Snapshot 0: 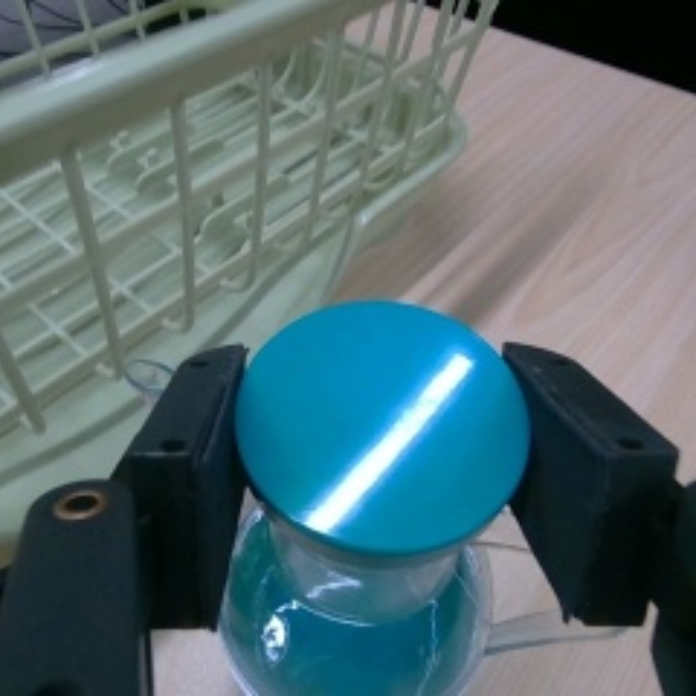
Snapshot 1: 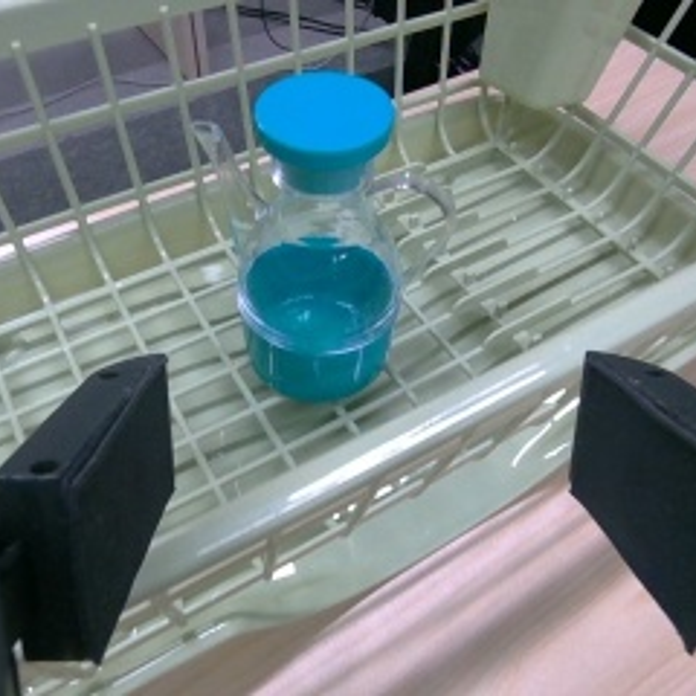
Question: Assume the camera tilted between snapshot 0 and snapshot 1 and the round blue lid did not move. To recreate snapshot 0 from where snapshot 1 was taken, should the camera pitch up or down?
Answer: up

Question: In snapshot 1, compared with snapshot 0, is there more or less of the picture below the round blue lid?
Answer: more

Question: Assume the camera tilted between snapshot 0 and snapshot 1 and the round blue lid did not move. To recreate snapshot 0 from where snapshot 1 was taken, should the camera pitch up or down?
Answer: up

